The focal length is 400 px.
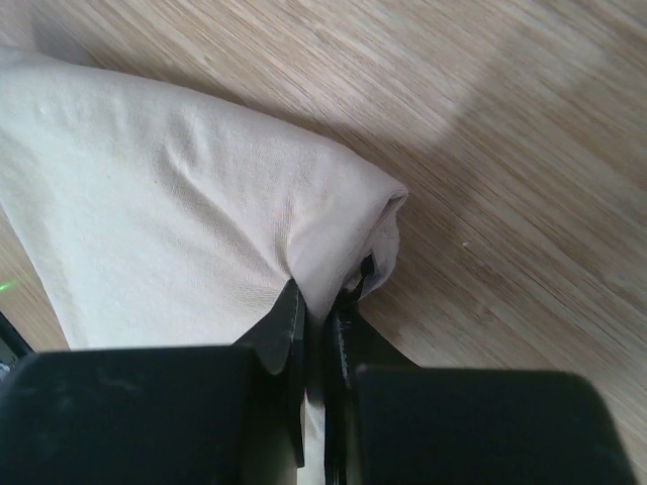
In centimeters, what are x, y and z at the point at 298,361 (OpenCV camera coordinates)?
(-0.6, 2.7, 8.9)

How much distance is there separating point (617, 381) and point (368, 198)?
0.280 ft

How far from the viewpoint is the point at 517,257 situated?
11.0 cm

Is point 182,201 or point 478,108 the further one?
point 182,201

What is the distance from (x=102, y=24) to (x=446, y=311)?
7.08 inches

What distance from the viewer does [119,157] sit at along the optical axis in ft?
0.524

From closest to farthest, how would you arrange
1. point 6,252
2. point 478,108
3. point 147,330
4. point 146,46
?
point 478,108 < point 146,46 < point 147,330 < point 6,252

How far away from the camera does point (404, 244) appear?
0.420 ft

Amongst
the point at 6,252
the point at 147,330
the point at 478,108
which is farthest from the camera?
the point at 6,252

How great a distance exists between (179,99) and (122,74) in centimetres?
3.7

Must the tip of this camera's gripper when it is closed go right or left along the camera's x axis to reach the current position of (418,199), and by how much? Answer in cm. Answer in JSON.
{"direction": "right", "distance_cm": 3.1}

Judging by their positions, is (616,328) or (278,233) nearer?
(616,328)

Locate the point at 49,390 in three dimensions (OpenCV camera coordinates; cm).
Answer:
(-2.3, 1.2, 3.2)

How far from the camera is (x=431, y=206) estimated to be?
11.8 centimetres

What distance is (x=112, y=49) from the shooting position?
0.552ft

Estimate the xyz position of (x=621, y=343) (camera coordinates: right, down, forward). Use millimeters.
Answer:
(79, 27, 104)

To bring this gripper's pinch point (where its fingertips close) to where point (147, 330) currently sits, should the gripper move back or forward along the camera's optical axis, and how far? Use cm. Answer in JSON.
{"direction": "forward", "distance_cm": 5.9}

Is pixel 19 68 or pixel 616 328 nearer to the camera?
pixel 616 328

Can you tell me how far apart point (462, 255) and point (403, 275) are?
0.022 meters

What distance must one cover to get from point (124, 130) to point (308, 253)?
93 millimetres

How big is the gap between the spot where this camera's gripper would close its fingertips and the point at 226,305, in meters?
0.040

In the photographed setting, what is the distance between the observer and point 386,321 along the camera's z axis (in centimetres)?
14.5

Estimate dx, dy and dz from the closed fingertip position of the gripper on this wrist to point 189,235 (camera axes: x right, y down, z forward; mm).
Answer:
(-51, -20, 7)

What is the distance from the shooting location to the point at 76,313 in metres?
0.249

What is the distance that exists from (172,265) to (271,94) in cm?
8.5

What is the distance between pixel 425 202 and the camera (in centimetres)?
11.9

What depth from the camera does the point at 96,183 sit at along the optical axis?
177 mm
